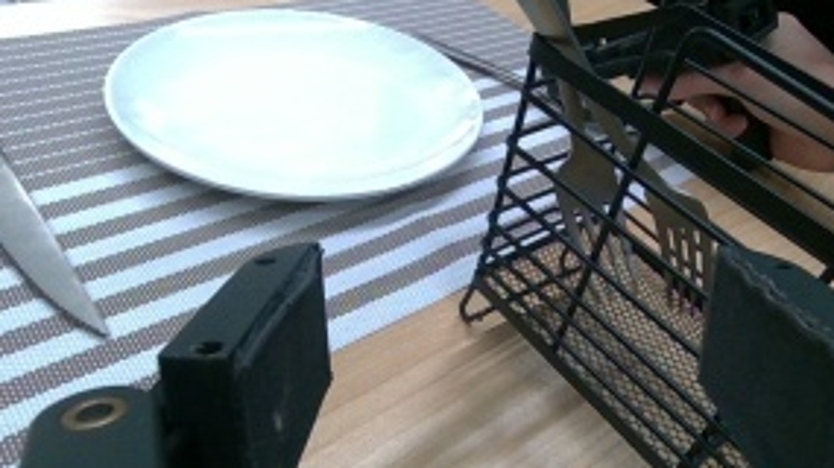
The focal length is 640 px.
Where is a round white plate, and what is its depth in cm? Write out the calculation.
Pixel: (294, 103)
Endpoints: (105, 86), (481, 124)
Apparent size = √((481 − 105)² + (124 − 86)²) = 378 px
Actual size ≈ 19.5 cm
Depth = focal length × actual size / apparent size = 640 × 19.5 / 378 = 33.0 cm
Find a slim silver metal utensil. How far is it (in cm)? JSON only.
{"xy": [10, 217], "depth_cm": 26.4}
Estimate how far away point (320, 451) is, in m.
0.221
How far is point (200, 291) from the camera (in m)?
0.260
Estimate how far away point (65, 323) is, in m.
0.238
